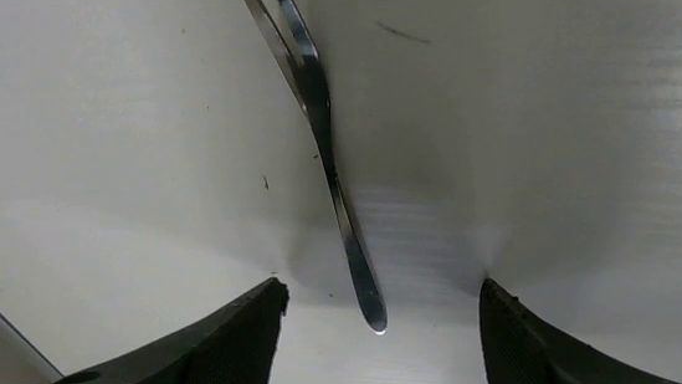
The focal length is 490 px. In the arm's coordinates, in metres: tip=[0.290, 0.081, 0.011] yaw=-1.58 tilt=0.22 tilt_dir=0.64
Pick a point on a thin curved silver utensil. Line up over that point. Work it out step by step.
Thin curved silver utensil: pixel (304, 72)
Where the gripper would land: (379, 279)
Offset right in the picture ≈ -0.015 m
Offset up in the picture ≈ 0.067 m
Picture right, in the arm's axes = (cos(yaw), sin(yaw)) = (cos(-1.58), sin(-1.58)) = (-0.009, -1.000)
Picture up, in the arm's axes = (-sin(yaw), cos(yaw)) = (1.000, -0.009)
Move = offset right × picture right + offset up × picture up = -0.015 × (-0.009, -1.000) + 0.067 × (1.000, -0.009) = (0.067, 0.014) m
Target = tip + move = (0.290, 0.081) + (0.067, 0.014) = (0.357, 0.095) m
Distance to move = √(0.067² + 0.014²) = 0.068 m
Lined up already (within 0.02 m)? 0.068 ≥ 0.02, so no
